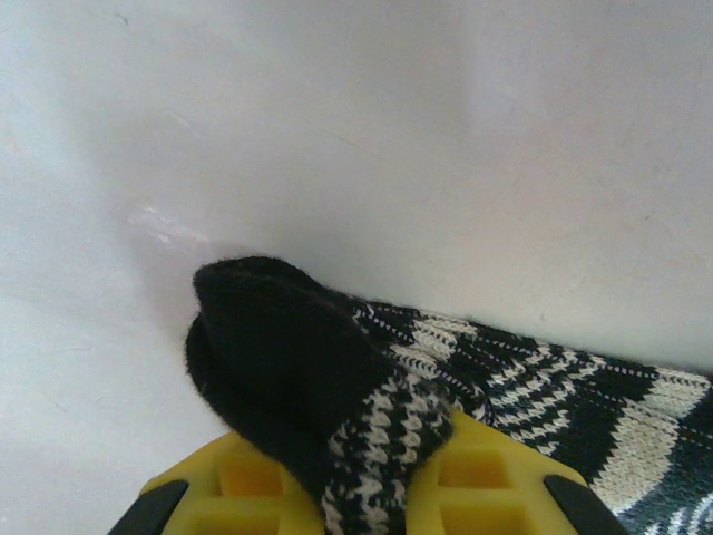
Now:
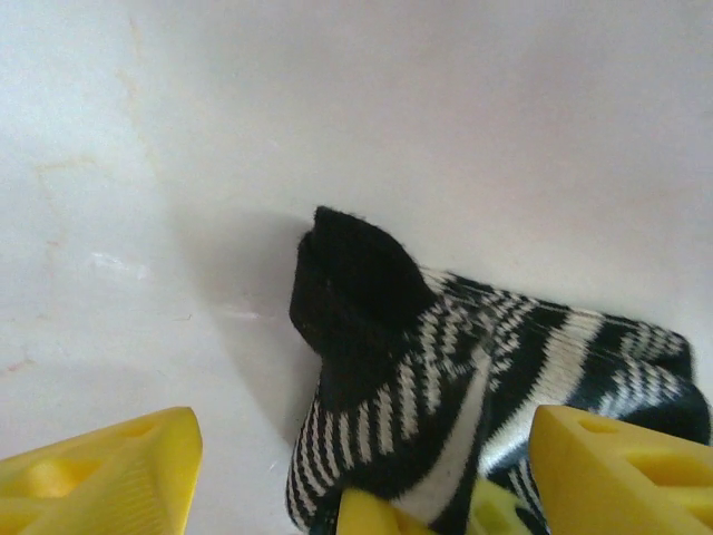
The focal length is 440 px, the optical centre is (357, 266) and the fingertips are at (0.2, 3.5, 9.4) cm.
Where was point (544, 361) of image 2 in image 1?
[611, 448]
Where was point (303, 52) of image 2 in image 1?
out of view
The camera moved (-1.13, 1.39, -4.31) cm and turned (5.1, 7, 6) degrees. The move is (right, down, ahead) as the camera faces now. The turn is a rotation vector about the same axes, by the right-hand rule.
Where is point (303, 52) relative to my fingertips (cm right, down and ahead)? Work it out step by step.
Match in image 1: out of view, so can't triangulate
Estimated depth ≈ 10.0 cm
Right of the camera = (x - centre x) · depth / focal length = (303 - 357) · 10.0 / 440 = -1.2 cm
Down from the camera = (y - centre y) · depth / focal length = (52 - 266) · 10.0 / 440 = -4.9 cm
From the fingertips = (right, down, depth) - fingertips = (-1.2, -4.9, 10.0) - (0.2, 3.5, 9.4) = (-1.4, -8.4, 0.6) cm
Is that point where the fingertips would close? no
